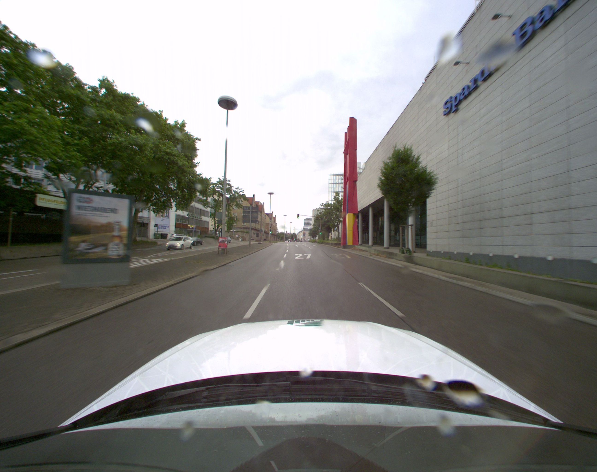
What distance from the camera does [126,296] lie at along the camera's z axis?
5.55m

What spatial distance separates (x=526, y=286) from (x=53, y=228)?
125ft

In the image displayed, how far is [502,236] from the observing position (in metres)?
12.0

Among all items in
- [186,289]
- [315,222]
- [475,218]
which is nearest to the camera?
[186,289]

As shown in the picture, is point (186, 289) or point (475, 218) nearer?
point (186, 289)

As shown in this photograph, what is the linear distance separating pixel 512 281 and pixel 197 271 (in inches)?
423

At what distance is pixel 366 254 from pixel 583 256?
34.1ft

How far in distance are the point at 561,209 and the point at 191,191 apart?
37950 millimetres

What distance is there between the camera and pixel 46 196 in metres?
23.7

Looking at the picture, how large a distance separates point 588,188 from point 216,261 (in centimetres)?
1661

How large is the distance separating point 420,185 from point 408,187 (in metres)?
0.79

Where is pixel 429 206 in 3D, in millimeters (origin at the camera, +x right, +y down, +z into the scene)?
(10913, -2427, 19253)

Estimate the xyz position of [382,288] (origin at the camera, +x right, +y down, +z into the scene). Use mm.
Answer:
(2298, 1537, 6455)

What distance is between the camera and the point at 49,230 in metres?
24.2

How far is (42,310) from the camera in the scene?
4.26 m

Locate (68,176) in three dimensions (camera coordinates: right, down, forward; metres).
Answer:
(-17.66, -4.32, 16.81)

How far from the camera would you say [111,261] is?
6351 millimetres

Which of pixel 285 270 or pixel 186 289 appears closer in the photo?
pixel 186 289

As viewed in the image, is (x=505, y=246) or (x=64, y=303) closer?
(x=64, y=303)

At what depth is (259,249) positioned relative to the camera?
24.5 metres

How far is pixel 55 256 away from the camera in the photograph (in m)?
16.7

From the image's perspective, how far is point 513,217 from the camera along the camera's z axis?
11419 mm

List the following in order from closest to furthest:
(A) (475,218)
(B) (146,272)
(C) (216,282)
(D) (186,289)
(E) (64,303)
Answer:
(E) (64,303) < (D) (186,289) < (C) (216,282) < (B) (146,272) < (A) (475,218)
